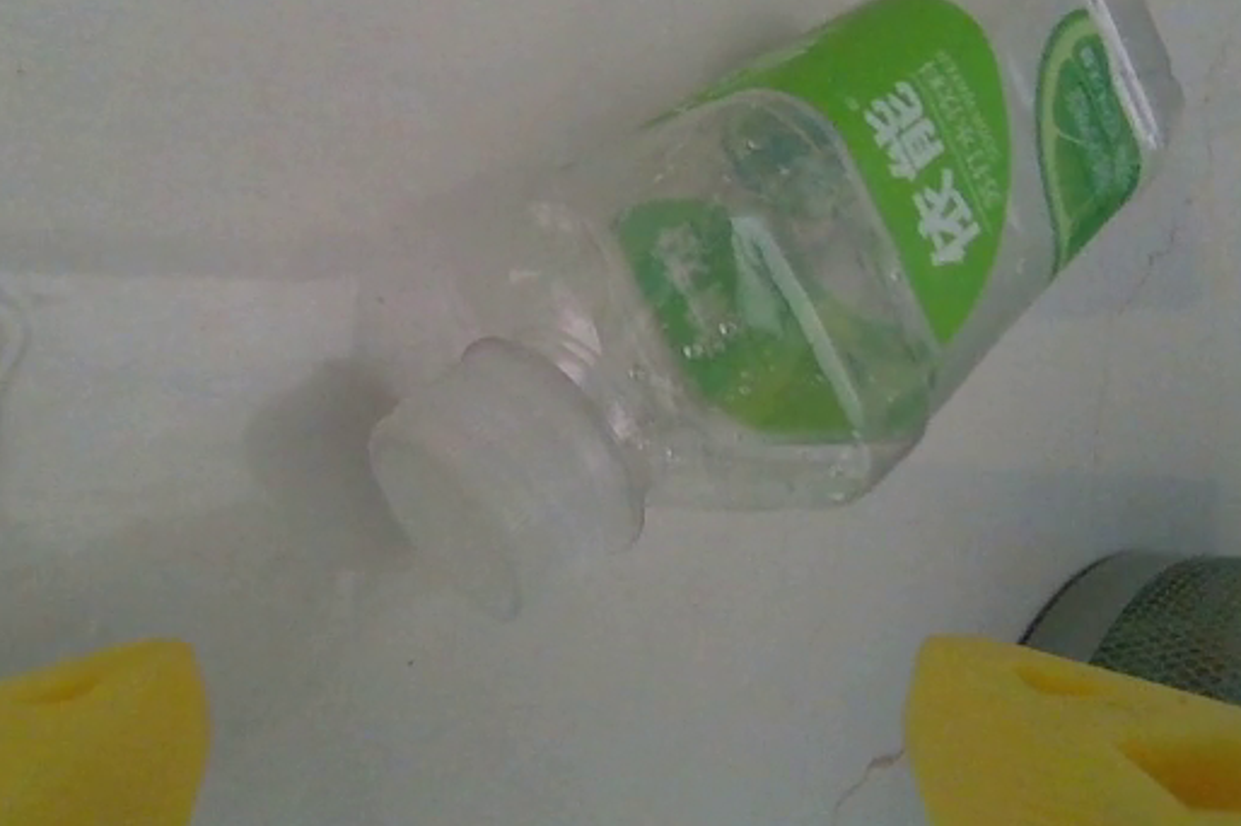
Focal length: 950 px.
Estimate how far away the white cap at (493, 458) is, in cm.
11.3
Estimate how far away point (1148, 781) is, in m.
0.063
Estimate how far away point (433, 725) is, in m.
0.142
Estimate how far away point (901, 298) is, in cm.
13.0
